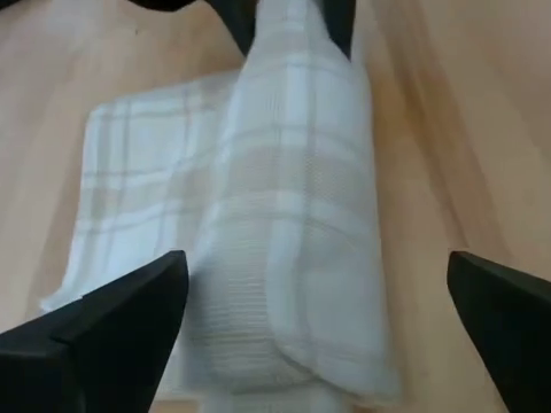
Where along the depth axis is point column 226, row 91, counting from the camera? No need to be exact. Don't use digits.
Twenty-six centimetres
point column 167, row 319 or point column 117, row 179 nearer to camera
Point column 167, row 319
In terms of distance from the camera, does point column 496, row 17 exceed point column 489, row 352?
Yes
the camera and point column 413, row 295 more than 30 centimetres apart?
No
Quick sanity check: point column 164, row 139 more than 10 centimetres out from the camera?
Yes
